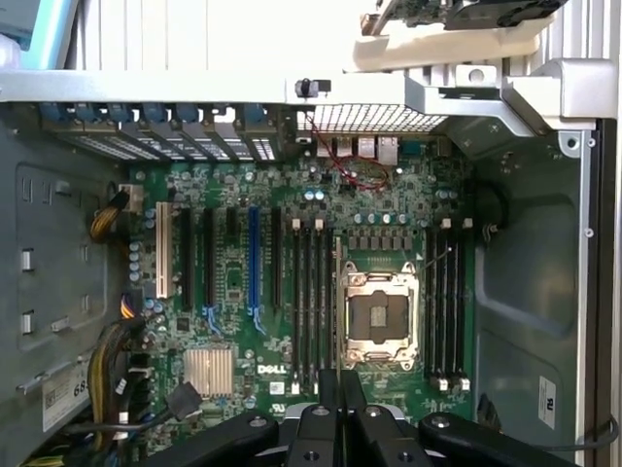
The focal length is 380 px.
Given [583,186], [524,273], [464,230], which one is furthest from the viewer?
[464,230]

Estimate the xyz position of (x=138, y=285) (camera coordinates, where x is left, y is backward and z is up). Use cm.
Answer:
(15.9, -35.2, -4.4)

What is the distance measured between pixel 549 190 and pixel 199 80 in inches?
8.90

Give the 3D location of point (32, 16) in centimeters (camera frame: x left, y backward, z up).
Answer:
(24.5, -33.4, 19.5)

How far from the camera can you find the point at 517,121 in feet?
0.735

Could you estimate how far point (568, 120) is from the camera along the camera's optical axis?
0.693ft

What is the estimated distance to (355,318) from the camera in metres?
0.358

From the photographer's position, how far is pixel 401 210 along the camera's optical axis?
0.360 meters

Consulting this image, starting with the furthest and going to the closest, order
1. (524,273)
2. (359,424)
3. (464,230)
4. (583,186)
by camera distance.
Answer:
(464,230) → (524,273) → (583,186) → (359,424)

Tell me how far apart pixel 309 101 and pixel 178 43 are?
0.236 m

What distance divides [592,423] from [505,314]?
10.6 centimetres

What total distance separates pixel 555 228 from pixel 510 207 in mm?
63

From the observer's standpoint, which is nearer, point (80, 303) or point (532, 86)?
point (532, 86)

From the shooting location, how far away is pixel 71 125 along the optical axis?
23.9cm

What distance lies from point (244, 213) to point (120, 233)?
113 millimetres

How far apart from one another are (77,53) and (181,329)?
283 mm

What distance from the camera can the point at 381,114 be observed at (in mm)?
271

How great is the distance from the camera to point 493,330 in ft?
1.087

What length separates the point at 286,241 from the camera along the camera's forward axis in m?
0.357

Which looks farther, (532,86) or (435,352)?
(435,352)

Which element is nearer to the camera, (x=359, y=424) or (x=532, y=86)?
(x=359, y=424)

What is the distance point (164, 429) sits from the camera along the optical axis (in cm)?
35.5

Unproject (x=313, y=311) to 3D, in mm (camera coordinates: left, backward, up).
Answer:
(-3, -357, -69)
